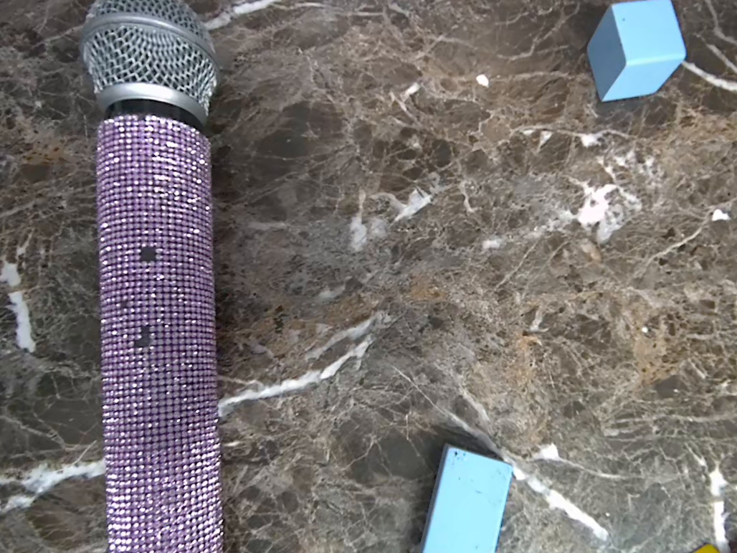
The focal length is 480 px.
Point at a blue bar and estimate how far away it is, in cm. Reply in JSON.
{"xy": [461, 539], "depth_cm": 19.3}
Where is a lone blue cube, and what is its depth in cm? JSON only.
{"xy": [636, 46], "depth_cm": 22.2}
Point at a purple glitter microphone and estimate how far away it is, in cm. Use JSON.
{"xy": [155, 306], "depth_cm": 17.3}
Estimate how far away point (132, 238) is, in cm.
17.4
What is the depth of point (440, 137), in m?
0.24
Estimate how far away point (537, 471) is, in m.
0.21
